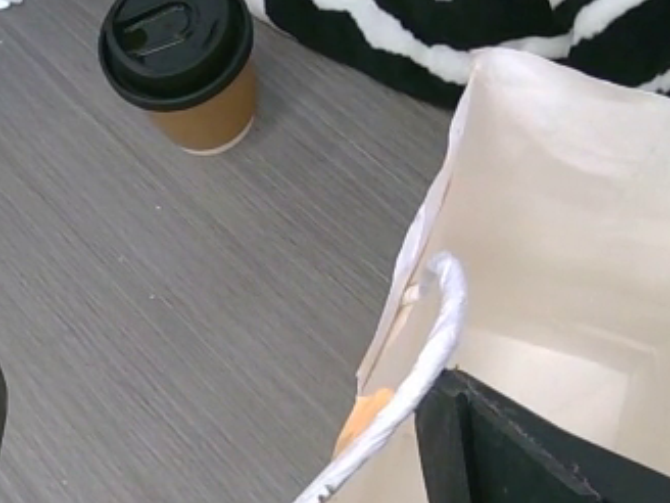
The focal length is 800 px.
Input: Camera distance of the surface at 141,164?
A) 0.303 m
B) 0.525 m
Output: B) 0.525 m
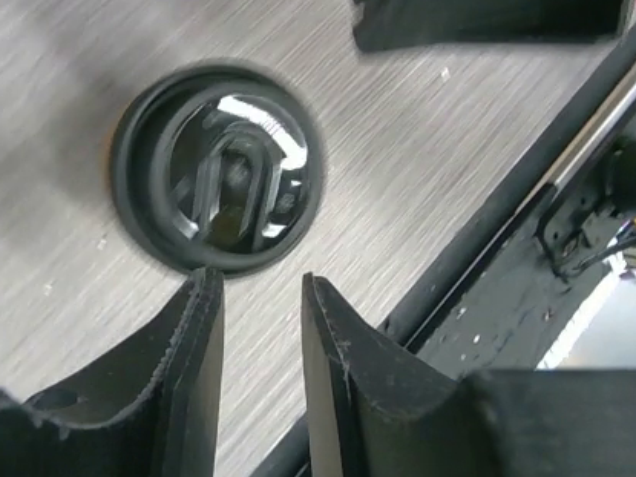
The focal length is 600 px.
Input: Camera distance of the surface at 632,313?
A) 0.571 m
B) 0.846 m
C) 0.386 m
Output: A) 0.571 m
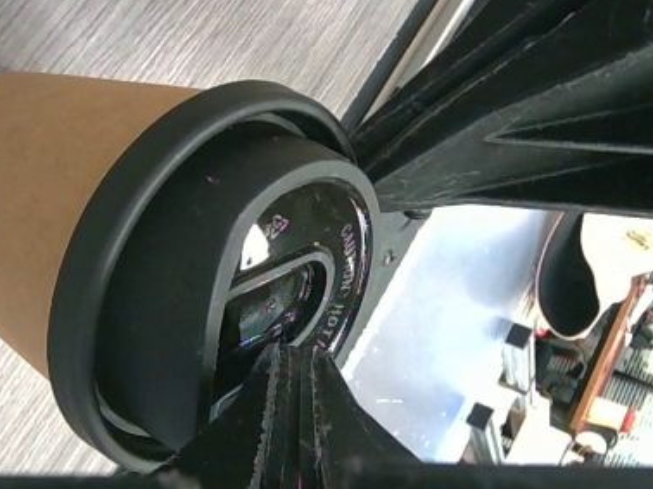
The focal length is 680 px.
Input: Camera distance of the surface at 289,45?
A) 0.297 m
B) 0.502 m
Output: A) 0.297 m
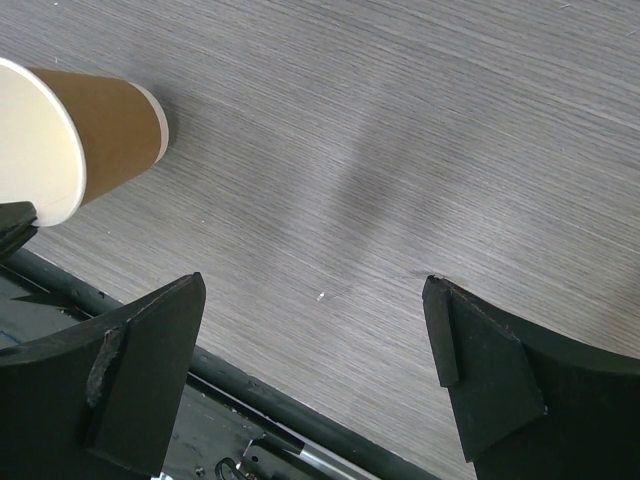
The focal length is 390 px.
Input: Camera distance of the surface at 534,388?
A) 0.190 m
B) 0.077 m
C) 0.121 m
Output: B) 0.077 m
